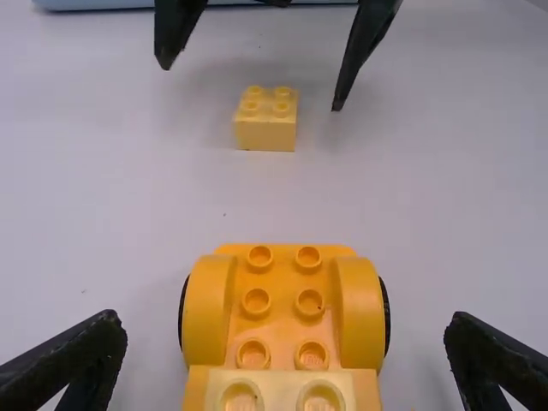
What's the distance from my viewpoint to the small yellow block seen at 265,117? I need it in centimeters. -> About 17.3 cm.
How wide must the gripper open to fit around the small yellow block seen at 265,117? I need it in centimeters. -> My estimate is 3.2 cm.
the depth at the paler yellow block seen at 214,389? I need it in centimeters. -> Looks like 7.0 cm.
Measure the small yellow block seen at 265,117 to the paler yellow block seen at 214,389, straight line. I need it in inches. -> About 5.3 in.
